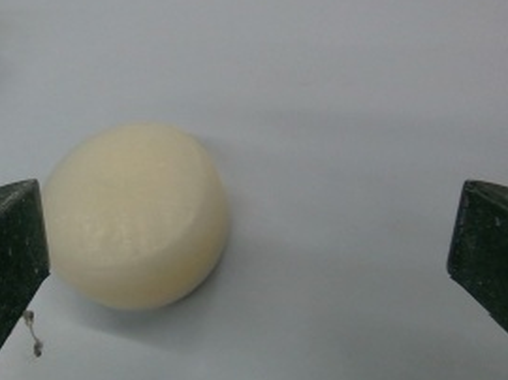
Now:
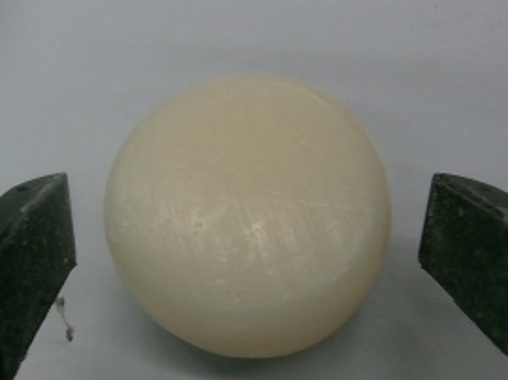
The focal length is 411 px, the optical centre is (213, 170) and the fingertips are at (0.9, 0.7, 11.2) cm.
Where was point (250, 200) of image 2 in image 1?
[122, 200]
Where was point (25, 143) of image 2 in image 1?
[7, 171]
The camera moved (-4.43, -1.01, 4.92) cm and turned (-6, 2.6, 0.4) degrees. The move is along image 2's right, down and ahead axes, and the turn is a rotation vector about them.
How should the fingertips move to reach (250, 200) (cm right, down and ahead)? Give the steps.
In image 1: (122, 200)
Lens distortion: small
Corrected for the turn = (122, 200) rotated by (6, -2.6, -0.4) degrees = (102, 158)
Shift in x = 102 - 250 = -148 px
Pixels from centre = 102 - 213 = -111 px
Depth = (focal length * move right - pixels from centre * move ahead) / shift = (411 * (-4.43) - (-111) * 4.92) / (-148) = (-1820.73 - (-546.12)) / (-148) = -1274.61 / (-148) = 8.6 cm
Right of the camera = (x - centre x) * depth / focal length = (250 - 213) * 8.6 / 411 = 0.8 cm
Down from the camera = (y - centre y) * depth / focal length = (200 - 170) * 8.6 / 411 = 0.6 cm
From the fingertips = (right, down, depth) - fingertips = (0.8, 0.6, 8.6) - (0.9, 0.7, 11.2) = (-0.1, -0.1, -2.6) cm
Between the fingers? maybe
